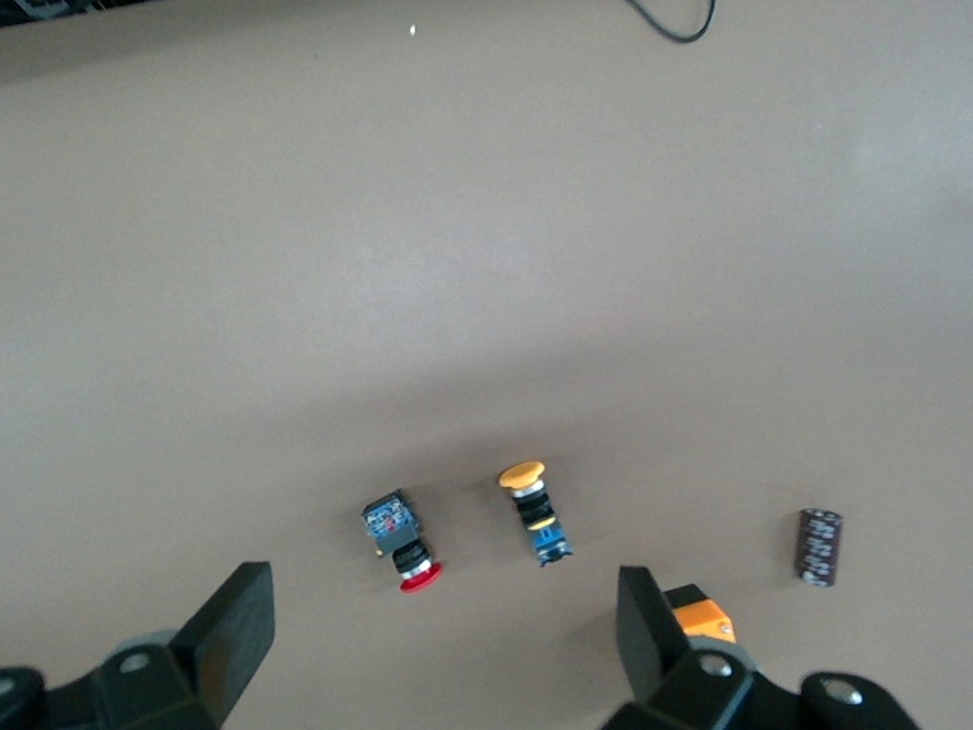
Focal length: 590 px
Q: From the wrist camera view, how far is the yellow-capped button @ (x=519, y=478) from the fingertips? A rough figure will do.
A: About 322 mm from the yellow-capped button @ (x=519, y=478).
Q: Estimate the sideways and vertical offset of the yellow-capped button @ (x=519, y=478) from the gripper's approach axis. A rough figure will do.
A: You'd move 37 mm right and 68 mm down.
